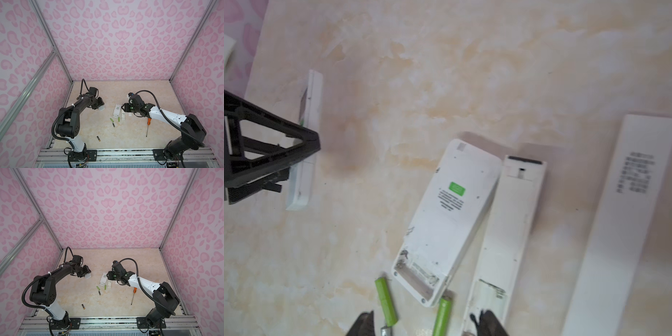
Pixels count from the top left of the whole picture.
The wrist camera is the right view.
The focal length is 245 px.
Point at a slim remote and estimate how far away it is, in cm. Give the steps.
Pixel: (505, 247)
Endpoints: (478, 256), (519, 267)
Apparent size = sqrt((519 - 478)^2 + (267 - 256)^2) = 42 px
Physical size ≈ 2.9 cm
Distance = focal length * physical size / apparent size = 245 * 2.9 / 42 = 16.9 cm
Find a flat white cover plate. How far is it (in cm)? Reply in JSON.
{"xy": [619, 232], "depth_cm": 16.2}
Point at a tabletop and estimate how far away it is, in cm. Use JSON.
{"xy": [491, 44], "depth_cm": 23.3}
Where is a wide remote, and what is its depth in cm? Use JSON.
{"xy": [447, 221], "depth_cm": 21.0}
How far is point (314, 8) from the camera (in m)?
0.41
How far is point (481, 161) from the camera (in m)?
0.20
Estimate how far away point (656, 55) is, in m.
0.17
